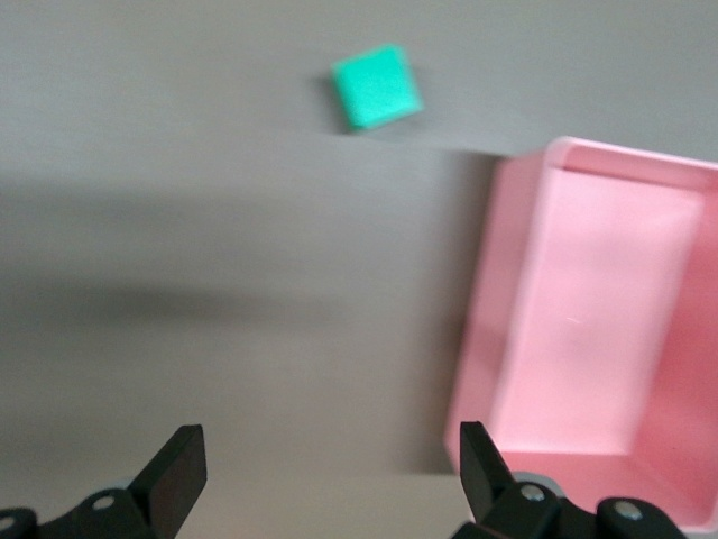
Measured from the camera, the spot at column 581, row 235 is 0.43 metres away.
The distance from the camera to the spot at column 180, row 43 is 0.34 metres.
The spot at column 218, row 401 is at a depth of 0.41 metres.
The z-distance from the camera to the spot at column 371, row 301 is 0.41 metres.
The camera is separated from the spot at column 169, row 243 by 0.37 metres.
From the viewpoint of this photo, the spot at column 250, row 505 is 0.44 metres away.
The estimated depth of the spot at column 383, row 233 from the camera is 0.40 metres.
